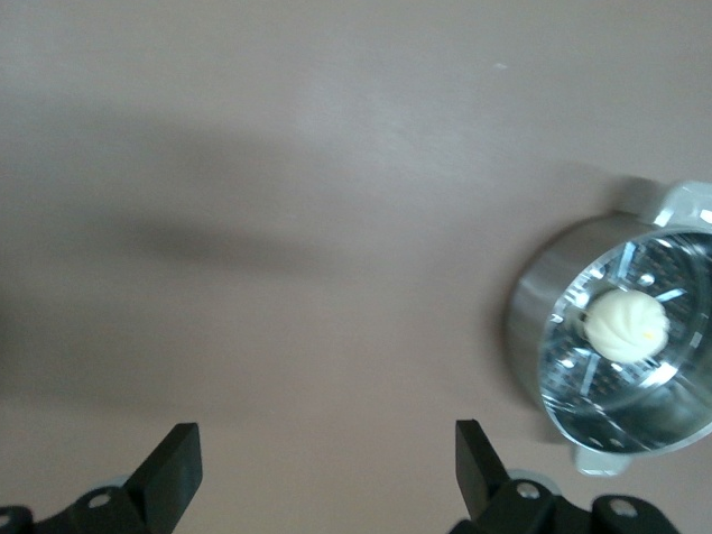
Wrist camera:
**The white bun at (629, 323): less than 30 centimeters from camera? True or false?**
false

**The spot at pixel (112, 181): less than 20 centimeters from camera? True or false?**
false

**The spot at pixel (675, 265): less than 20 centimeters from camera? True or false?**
false

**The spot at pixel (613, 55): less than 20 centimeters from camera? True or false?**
false

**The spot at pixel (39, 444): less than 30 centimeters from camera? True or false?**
false

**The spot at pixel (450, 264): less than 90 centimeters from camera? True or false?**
true

